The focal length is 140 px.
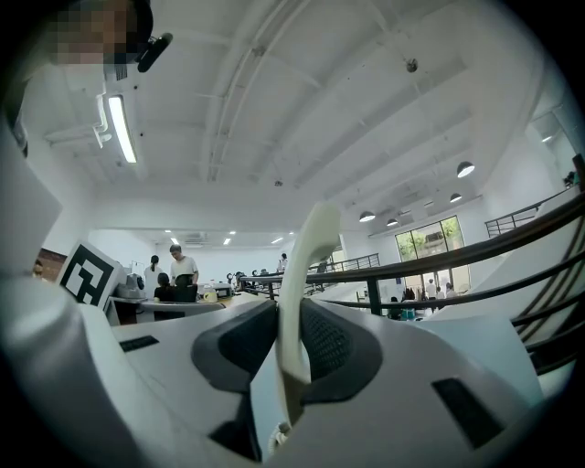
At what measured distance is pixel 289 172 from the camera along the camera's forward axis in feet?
12.568

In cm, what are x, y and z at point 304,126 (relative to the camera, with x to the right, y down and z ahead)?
(24.9, -217.4, 244.8)

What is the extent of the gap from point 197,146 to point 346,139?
335.0cm

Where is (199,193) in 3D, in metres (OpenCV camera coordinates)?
(-2.444, -1.013, 3.170)

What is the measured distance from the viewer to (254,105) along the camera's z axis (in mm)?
1846

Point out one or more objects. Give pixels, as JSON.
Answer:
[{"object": "curved handset", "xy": [306, 266]}]

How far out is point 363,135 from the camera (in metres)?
2.596

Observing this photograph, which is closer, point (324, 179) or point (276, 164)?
point (276, 164)

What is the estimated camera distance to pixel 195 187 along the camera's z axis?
312.5 centimetres

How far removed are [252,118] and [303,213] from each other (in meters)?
3.321

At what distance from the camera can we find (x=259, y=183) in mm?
4005

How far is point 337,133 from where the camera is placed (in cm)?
267.5

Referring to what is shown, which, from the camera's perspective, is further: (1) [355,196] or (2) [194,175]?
(1) [355,196]

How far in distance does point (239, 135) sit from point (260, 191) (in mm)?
1863

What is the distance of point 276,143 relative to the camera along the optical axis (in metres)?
2.751

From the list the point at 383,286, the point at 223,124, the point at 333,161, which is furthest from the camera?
the point at 383,286

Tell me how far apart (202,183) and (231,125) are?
1988 millimetres

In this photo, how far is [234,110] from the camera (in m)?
1.741
